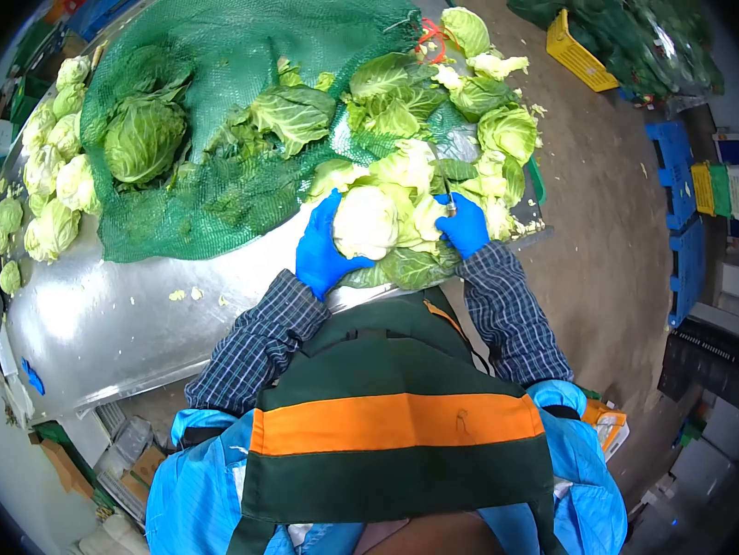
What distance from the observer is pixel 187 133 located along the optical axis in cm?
43.1

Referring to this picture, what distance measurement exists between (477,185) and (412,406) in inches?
16.74

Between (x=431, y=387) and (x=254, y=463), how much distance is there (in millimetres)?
150

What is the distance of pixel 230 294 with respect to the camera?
521mm

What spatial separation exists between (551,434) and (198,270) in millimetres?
618

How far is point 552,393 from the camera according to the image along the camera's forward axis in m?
0.257

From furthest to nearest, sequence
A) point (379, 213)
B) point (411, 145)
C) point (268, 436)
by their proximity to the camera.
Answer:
point (411, 145)
point (379, 213)
point (268, 436)

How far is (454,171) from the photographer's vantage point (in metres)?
0.482

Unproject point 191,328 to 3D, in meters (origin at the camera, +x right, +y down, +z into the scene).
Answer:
(-0.377, 0.104, 0.508)

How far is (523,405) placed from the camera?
192mm

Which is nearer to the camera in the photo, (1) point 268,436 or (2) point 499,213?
(1) point 268,436

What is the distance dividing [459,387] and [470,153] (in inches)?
18.52

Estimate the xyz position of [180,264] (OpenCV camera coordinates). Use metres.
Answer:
(-0.387, -0.029, 0.491)

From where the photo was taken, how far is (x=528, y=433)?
167 mm

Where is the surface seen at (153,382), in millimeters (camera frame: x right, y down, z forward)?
(-494, 232, 474)

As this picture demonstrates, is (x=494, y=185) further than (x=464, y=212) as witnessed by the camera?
Yes

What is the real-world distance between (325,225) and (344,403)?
26.4 cm

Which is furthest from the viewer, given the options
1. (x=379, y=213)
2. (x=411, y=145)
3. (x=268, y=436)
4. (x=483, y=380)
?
(x=411, y=145)

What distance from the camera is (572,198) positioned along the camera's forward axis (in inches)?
53.49

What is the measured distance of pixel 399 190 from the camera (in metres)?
0.466

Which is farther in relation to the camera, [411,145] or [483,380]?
[411,145]

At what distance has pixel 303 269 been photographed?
1.355ft

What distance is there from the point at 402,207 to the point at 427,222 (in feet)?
0.161
